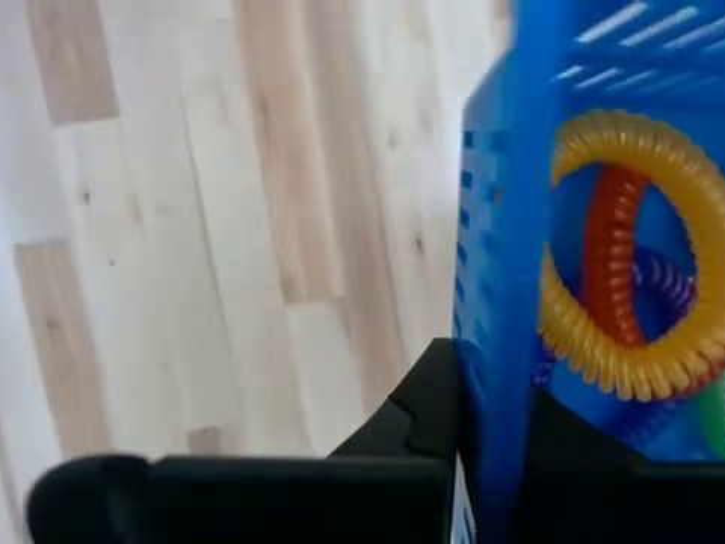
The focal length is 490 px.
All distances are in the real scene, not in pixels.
Distance (point column 322, row 304, point column 100, row 121) - 19.5 centimeters.
viewer distance to point column 156, row 286 - 36.1 centimeters.
point column 363, row 389 depth estimate - 36.5 centimeters.
dist point column 390, row 321 to point column 156, row 286 - 16.8 centimeters.
point column 397, row 281 to point column 298, row 145 dist - 11.9 centimeters.
